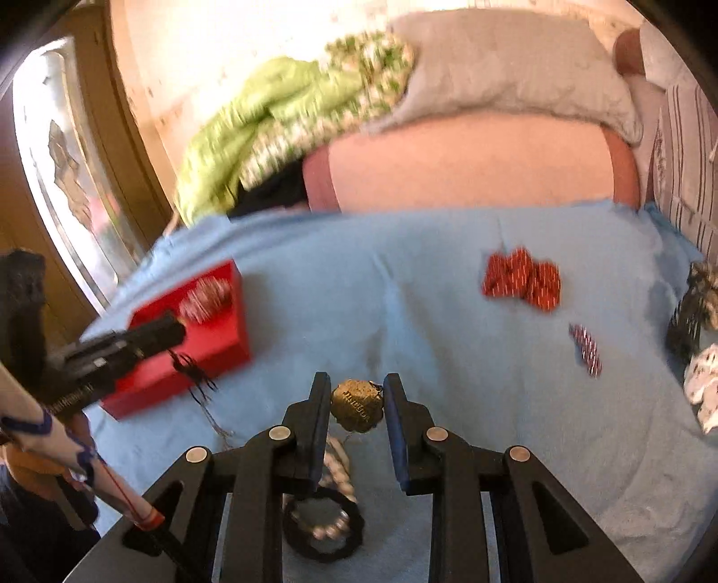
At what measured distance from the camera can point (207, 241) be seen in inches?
23.29

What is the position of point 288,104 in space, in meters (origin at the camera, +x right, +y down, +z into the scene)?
(-0.162, -0.505, 0.525)

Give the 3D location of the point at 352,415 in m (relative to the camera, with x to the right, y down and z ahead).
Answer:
(-0.001, 0.046, 0.115)

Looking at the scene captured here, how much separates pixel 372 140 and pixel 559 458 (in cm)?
60.1

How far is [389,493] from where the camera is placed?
0.157 metres

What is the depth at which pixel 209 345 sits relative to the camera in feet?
1.085

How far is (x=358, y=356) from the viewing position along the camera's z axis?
0.863 feet

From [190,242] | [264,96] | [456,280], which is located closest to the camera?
[456,280]

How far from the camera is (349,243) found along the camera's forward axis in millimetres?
456

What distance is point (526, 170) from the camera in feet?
1.341

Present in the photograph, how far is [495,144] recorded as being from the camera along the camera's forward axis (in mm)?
412

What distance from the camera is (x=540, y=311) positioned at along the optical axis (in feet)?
0.780

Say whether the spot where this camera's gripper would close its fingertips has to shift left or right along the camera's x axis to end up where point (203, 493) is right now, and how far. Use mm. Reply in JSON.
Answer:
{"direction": "left", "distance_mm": 40}

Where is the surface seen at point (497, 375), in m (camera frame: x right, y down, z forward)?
(0.120, 0.055, 0.205)

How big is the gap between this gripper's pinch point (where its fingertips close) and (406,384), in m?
0.109

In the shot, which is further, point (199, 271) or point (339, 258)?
point (199, 271)

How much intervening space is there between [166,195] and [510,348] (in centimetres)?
143.1

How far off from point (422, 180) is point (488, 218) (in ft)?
0.528

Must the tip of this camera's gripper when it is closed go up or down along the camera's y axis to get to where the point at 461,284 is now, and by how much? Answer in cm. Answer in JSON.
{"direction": "up", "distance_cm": 6.5}

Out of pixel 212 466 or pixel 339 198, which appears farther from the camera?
pixel 339 198

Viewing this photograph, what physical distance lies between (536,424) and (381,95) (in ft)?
1.957

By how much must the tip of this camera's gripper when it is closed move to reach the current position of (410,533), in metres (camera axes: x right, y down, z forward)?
(0.035, 0.107, 0.001)

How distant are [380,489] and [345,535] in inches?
1.64

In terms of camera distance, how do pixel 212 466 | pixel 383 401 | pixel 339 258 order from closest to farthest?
pixel 212 466 → pixel 383 401 → pixel 339 258

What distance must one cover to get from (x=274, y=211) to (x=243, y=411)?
57.2 cm

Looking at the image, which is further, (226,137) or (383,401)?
(226,137)

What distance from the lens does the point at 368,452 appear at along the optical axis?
186mm
